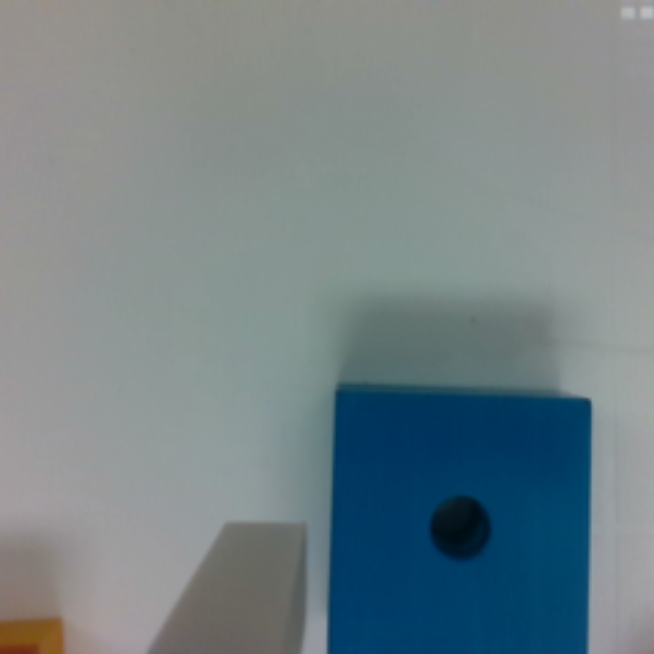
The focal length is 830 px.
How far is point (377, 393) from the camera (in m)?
0.224
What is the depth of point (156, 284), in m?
0.250
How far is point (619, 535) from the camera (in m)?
0.252
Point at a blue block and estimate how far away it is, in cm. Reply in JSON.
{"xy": [497, 581], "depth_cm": 22.2}
